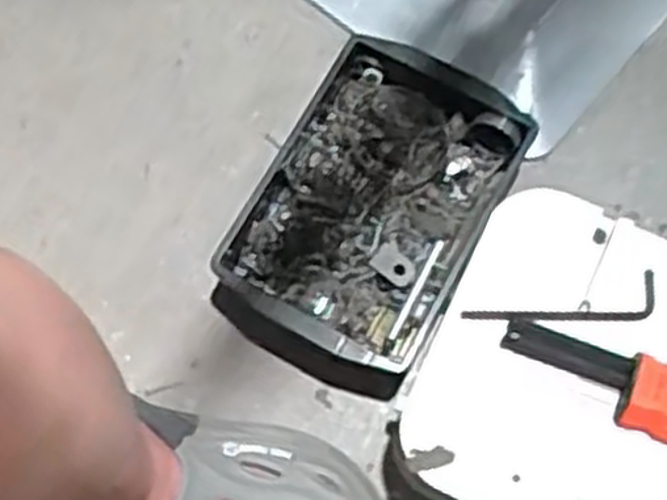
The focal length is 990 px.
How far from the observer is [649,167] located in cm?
86.4

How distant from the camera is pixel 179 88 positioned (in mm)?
904

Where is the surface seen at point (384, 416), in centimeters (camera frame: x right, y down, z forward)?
(4.1, 13.6, 81.1)

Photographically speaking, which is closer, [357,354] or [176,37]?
[357,354]

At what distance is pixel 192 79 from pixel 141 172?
10.0 centimetres

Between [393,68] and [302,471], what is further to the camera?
[393,68]

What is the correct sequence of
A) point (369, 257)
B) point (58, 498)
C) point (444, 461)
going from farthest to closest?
point (369, 257) → point (444, 461) → point (58, 498)

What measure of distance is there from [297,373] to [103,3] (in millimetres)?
402

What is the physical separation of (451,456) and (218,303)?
0.809 ft

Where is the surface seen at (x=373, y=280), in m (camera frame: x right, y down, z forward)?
(0.032, 0.024, 0.801)

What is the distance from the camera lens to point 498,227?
0.760m

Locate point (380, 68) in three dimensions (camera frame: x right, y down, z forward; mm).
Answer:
(40, -155, 848)

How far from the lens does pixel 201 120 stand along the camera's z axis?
0.896 meters

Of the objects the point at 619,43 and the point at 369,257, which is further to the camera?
the point at 619,43

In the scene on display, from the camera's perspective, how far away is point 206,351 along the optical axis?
2.750 ft

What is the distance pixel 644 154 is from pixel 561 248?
0.177 metres

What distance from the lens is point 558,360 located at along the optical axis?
0.713m

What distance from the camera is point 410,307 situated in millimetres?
796

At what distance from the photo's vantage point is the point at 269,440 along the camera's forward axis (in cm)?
76.0

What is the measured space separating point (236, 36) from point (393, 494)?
16.98 inches

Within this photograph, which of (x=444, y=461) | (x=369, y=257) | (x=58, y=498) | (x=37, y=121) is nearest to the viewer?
(x=58, y=498)

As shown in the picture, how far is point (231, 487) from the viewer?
2.329 ft

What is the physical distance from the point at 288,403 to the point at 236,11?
0.364 metres
